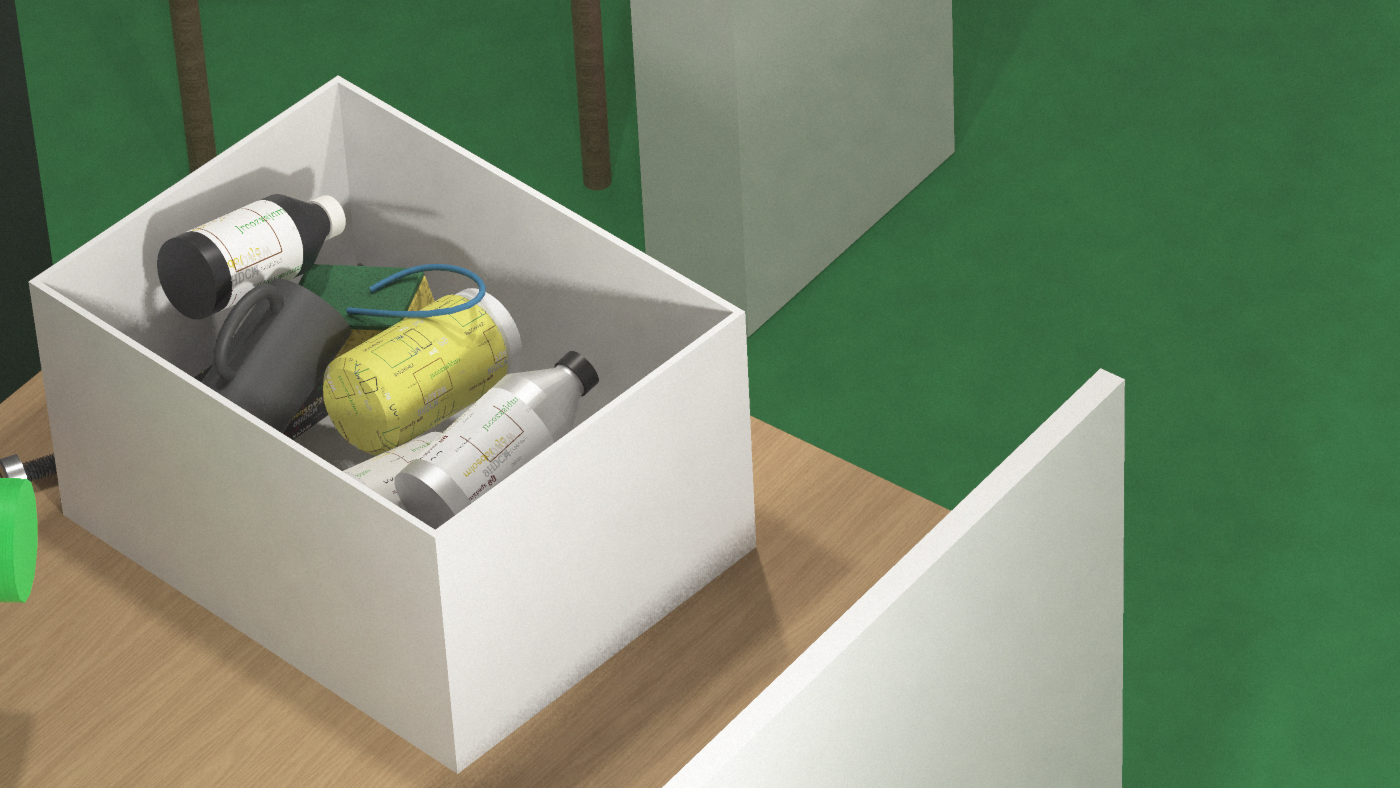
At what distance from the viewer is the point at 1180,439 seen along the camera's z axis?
18.633ft

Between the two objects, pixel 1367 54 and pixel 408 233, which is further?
pixel 1367 54

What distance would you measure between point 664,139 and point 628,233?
0.234 metres

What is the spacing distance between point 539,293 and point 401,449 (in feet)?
0.629

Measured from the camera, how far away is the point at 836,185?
5.831 metres

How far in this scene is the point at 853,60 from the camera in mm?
5764

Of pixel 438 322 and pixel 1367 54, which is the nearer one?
pixel 438 322

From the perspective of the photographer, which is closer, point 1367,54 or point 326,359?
point 326,359

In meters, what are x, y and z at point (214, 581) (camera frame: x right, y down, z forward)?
(-0.340, 0.131, 4.312)

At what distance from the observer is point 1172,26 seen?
20.138ft

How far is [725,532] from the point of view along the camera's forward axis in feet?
14.199

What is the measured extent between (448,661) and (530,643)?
0.278 feet

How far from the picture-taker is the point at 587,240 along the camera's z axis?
14.121 ft

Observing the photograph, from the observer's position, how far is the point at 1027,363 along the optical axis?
576.7 cm

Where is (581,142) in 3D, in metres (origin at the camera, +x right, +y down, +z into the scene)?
(-0.114, -0.243, 5.954)

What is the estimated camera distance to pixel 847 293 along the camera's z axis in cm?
585.3

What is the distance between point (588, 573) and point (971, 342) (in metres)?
1.617
